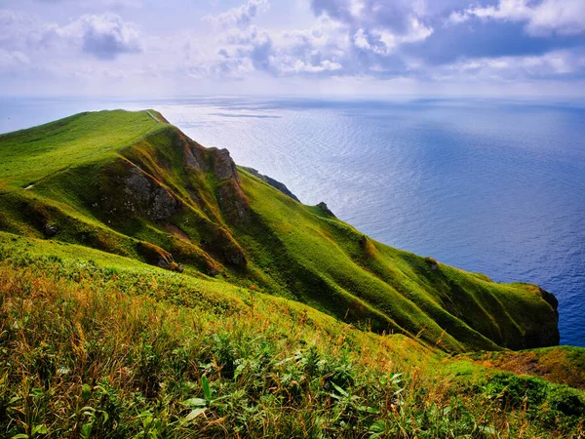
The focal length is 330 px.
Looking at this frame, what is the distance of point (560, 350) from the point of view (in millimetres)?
44781

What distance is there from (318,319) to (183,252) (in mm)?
35598

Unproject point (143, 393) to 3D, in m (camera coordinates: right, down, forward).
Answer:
(-2.96, 3.47, 6.49)

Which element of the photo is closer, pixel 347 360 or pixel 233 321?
pixel 347 360

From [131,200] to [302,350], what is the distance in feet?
226

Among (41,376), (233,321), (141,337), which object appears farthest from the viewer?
(233,321)

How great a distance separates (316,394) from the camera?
6.39m

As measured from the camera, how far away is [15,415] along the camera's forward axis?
509cm

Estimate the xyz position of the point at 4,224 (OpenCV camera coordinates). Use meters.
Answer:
(-41.82, 0.78, 47.25)

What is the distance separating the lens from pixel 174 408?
574cm

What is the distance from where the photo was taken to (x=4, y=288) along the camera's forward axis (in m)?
9.05

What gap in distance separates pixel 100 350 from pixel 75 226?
5461 centimetres

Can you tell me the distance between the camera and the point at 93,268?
24.3 metres

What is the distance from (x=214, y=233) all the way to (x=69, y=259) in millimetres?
45395

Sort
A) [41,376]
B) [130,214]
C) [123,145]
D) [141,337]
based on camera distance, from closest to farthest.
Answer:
[41,376] < [141,337] < [130,214] < [123,145]

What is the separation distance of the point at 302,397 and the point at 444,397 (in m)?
3.55

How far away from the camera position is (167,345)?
24.6ft

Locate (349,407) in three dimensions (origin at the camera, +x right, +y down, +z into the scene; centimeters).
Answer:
(113, 372, 646)

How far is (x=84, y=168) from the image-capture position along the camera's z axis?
2625 inches

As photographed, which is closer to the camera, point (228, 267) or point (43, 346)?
point (43, 346)

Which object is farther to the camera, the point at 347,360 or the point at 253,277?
the point at 253,277

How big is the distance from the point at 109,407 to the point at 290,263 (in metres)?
71.3

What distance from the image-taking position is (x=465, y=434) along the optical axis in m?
6.21
